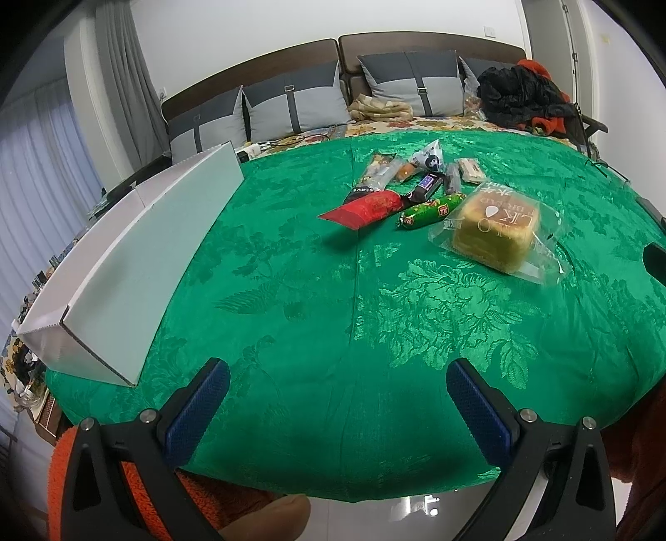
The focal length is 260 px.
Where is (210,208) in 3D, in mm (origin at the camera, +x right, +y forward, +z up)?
(-201, 361, 124)

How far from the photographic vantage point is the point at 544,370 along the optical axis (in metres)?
0.12

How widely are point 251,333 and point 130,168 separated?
1.91 metres

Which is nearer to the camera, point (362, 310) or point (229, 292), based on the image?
point (362, 310)

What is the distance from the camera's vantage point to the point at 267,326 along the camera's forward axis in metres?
0.20

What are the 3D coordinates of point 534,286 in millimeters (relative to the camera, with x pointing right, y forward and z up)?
(167, 169, 0)

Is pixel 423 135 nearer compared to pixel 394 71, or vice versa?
pixel 423 135

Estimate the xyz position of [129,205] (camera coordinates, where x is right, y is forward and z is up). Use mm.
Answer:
(-502, 449, 195)

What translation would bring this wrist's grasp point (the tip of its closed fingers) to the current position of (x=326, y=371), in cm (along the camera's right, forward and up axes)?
(-0.6, 3.5, -2.2)

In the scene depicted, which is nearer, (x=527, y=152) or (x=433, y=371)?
(x=433, y=371)

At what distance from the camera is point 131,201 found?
1.497 feet

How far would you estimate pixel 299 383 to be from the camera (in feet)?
0.53

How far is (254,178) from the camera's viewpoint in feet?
1.65

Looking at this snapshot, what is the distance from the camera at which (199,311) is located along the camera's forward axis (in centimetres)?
23.4

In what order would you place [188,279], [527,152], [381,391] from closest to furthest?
[381,391] < [188,279] < [527,152]

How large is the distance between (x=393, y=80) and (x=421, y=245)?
132.7 cm

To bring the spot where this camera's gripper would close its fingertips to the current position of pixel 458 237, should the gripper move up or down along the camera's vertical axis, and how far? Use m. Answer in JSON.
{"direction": "up", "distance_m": 0.076}

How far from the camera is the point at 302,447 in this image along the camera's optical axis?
0.13 m

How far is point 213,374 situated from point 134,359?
0.17 metres

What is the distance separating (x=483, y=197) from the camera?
0.18 m

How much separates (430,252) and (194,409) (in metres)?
0.22

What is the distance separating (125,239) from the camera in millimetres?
188

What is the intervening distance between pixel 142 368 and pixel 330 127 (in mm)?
1322

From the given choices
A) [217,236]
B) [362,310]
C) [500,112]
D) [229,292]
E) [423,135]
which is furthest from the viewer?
[500,112]

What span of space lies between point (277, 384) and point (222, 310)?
0.10 m

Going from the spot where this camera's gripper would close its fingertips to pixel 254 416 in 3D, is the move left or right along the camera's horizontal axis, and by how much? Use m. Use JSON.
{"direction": "left", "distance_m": 0.054}

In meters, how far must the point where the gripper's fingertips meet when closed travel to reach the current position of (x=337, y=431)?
0.05
